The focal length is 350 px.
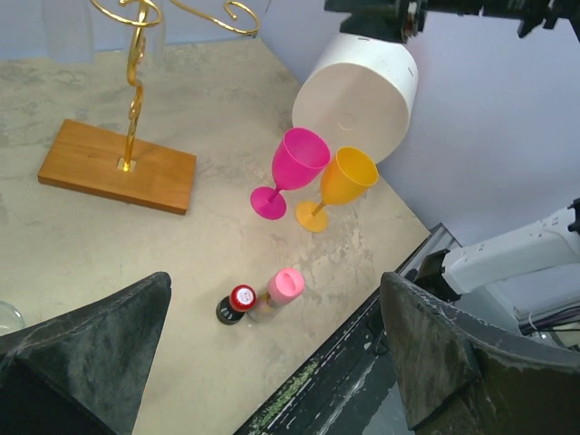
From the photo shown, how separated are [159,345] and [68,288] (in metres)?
0.141

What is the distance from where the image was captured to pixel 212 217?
2.014 ft

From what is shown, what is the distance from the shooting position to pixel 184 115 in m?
0.706

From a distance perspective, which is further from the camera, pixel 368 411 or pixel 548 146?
pixel 548 146

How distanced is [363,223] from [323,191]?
19.4 centimetres

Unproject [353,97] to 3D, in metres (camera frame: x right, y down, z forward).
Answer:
(0.113, -0.234, 0.667)

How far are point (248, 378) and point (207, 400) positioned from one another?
6.5 centimetres

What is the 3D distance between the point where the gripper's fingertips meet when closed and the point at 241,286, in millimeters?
354

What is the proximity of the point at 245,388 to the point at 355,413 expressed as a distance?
18.0 centimetres

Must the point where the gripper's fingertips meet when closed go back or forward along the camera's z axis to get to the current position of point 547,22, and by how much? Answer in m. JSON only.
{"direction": "forward", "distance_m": 0.177}

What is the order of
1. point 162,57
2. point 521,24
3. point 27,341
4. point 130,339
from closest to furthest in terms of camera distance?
point 27,341
point 130,339
point 521,24
point 162,57

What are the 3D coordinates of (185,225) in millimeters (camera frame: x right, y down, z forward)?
(-181, 8, 583)

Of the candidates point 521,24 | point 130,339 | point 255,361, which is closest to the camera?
point 130,339

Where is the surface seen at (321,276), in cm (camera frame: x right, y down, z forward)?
(4.9, 10.4, 65.4)

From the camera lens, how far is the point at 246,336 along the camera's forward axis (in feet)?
1.751

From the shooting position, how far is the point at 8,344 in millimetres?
73

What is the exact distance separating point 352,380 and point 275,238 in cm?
27.1

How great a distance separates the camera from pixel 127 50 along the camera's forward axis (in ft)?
2.389

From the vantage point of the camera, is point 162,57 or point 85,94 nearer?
point 85,94

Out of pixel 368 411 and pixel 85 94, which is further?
pixel 85 94

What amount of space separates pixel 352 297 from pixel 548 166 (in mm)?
466

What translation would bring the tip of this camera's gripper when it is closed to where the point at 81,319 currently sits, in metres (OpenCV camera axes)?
(-0.048, 0.001, -0.057)

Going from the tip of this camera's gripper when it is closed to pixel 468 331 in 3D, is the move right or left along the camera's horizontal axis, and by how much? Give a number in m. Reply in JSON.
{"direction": "right", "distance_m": 0.050}

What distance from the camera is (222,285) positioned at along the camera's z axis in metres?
0.558

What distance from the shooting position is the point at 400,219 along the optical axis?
84.2 centimetres

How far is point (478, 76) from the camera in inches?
27.52

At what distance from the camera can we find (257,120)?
797 millimetres
